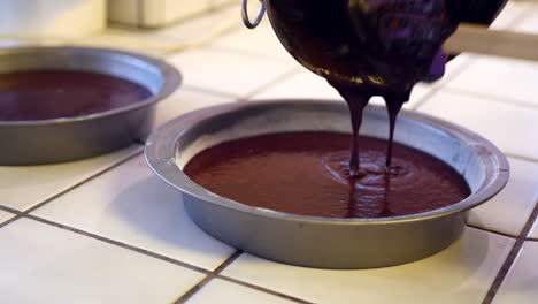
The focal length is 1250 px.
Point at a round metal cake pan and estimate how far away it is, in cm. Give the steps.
Location: (310, 228)
Edge pixels: (148, 162), (490, 197)
Size in the image = √((490 - 148)² + (197 - 162)²) = 344 px
True size ≈ 24.0 cm
Distance from the camera = focal length × true size / size in the image = 1250 × 24.0 / 344 = 87.2 cm
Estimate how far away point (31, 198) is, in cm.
94.5
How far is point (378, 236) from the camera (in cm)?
83.5
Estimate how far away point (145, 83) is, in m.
1.142
